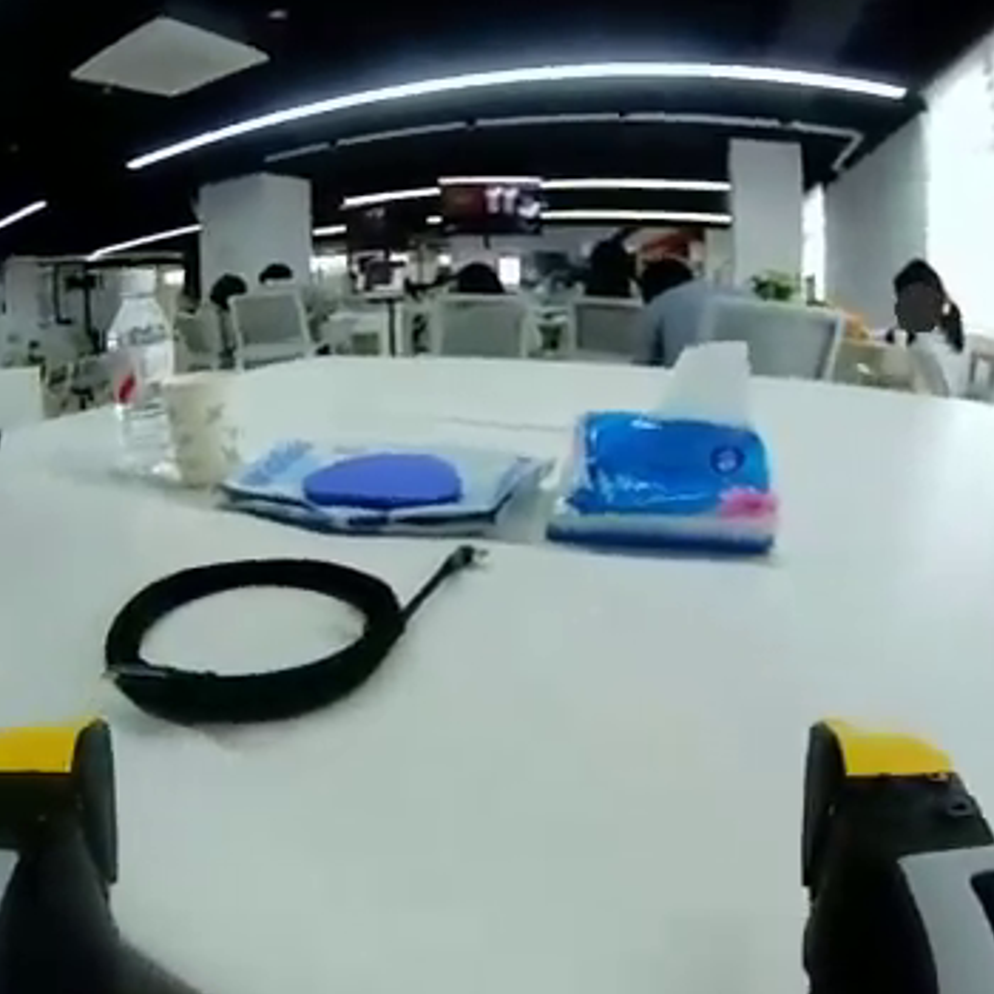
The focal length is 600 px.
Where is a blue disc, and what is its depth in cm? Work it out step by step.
Location: (370, 481)
Edges: (305, 481), (461, 481)
Span in pixels = 461 − 305 = 156 px
True span ≈ 11.1 cm
Depth = focal length × true span ÷ span in pixels = 600 × 11.1 ÷ 156 = 42.7 cm
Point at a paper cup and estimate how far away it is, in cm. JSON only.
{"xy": [205, 447], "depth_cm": 44.0}
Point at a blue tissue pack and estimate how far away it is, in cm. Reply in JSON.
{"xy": [654, 481], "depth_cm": 33.1}
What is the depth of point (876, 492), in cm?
40.1
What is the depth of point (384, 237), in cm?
390.5
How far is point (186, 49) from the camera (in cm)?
281.3
